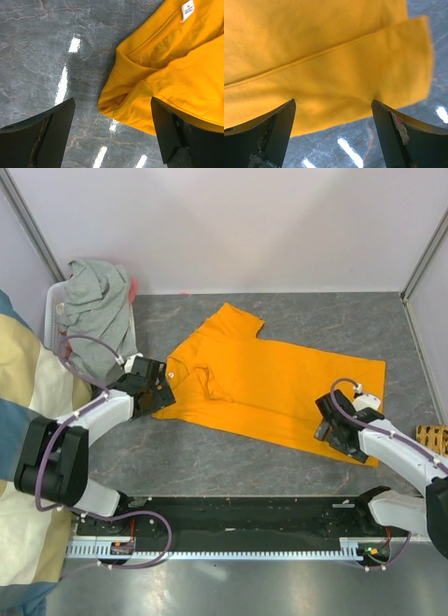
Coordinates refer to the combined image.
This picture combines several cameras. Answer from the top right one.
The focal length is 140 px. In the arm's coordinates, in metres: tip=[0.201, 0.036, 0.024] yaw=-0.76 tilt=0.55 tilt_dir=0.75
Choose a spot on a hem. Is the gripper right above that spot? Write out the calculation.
Hem: pixel (329, 87)
Where the gripper would land: (333, 100)
Gap right in the picture ≈ -0.005 m
Gap up in the picture ≈ 0.015 m
Picture right, in the arm's axes = (cos(yaw), sin(yaw)) = (cos(-0.76), sin(-0.76)) = (0.725, -0.689)
Picture up, in the arm's axes = (-sin(yaw), cos(yaw)) = (0.689, 0.725)
Move = gap right × picture right + gap up × picture up = -0.005 × (0.725, -0.689) + 0.015 × (0.689, 0.725) = (0.007, 0.014) m
New position = tip + move = (0.201, 0.036) + (0.007, 0.014) = (0.208, 0.050) m
Distance to move = √(0.007² + 0.014²) = 0.016 m
Lined up (within 0.02 m)? 0.016 < 0.02, so yes
